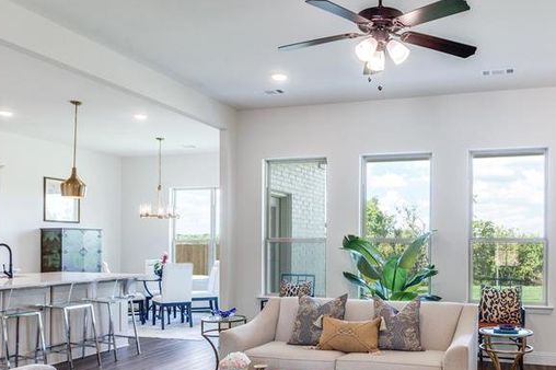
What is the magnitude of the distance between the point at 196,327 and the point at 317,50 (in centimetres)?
500

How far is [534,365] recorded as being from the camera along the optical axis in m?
4.89

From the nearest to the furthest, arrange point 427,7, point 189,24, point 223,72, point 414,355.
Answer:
point 427,7, point 414,355, point 189,24, point 223,72

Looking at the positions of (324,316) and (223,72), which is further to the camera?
(223,72)

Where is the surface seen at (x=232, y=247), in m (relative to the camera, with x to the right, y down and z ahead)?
(-0.56, 0.83, 6.71)

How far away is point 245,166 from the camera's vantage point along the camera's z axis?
685 cm

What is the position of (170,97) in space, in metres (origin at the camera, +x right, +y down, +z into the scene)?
(-1.07, -0.87, 5.65)

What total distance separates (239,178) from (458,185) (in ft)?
9.31

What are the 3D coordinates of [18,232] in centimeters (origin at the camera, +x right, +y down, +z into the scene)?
(-393, 78, 856)

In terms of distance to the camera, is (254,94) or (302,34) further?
(254,94)

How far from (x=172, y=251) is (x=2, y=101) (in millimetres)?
4114

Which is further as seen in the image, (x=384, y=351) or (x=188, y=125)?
(x=188, y=125)

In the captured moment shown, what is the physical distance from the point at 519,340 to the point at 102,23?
410cm

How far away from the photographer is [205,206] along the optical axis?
9.94 metres

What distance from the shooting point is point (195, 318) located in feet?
28.9

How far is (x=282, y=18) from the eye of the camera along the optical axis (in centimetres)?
403

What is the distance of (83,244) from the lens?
9277 mm

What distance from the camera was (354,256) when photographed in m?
5.62

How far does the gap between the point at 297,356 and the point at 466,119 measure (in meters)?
3.41

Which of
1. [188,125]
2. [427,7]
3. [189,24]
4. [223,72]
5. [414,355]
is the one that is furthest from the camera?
[188,125]

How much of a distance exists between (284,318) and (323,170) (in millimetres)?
2491

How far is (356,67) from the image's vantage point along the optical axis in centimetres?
498

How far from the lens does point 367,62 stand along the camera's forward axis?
3277 mm
